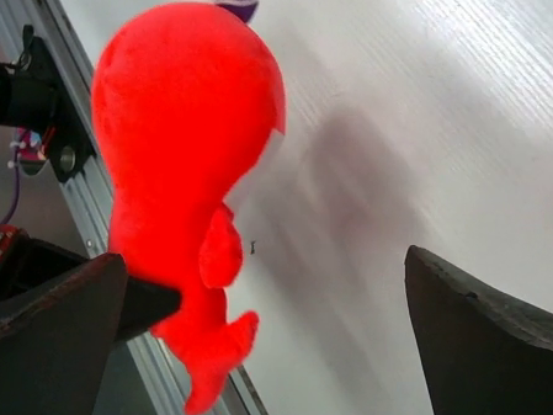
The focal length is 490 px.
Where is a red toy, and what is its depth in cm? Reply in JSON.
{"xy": [189, 89], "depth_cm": 23.2}
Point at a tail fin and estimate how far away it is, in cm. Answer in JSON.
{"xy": [219, 354], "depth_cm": 24.0}
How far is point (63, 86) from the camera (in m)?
0.584
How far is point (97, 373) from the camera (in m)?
0.126
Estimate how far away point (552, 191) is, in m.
0.289
